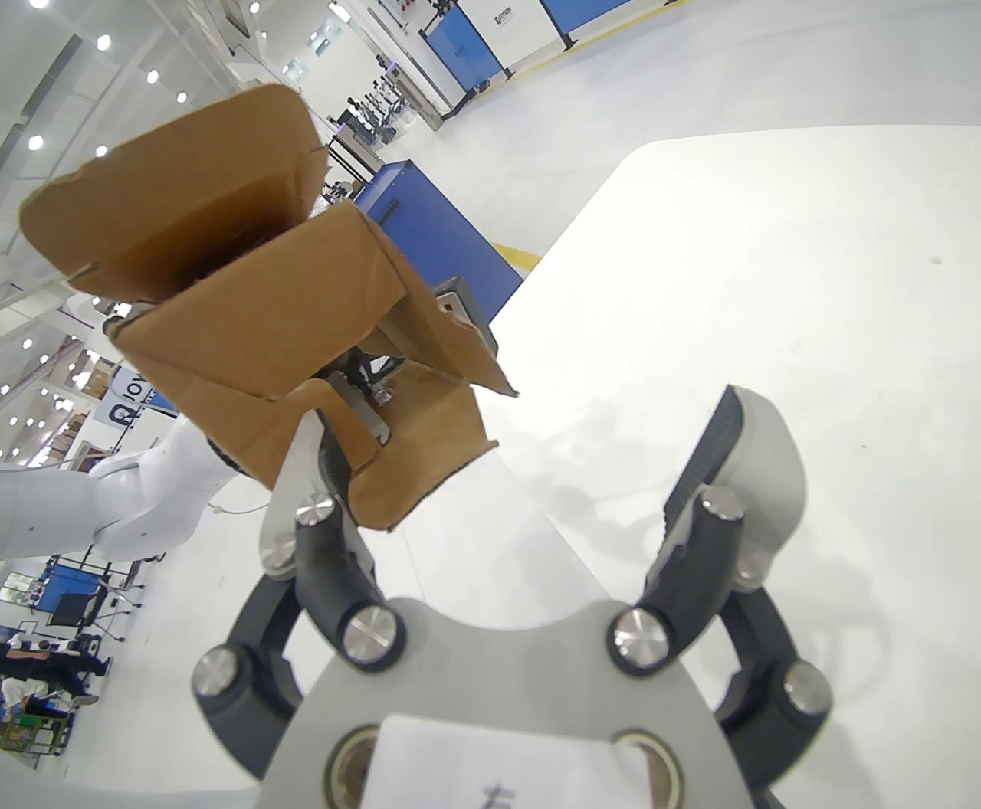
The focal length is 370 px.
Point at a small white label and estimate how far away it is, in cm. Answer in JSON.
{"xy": [424, 762], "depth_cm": 4.4}
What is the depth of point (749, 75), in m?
1.731
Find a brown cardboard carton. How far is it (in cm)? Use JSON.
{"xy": [260, 293], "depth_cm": 11.3}
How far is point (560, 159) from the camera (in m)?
2.557
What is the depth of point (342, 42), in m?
5.005
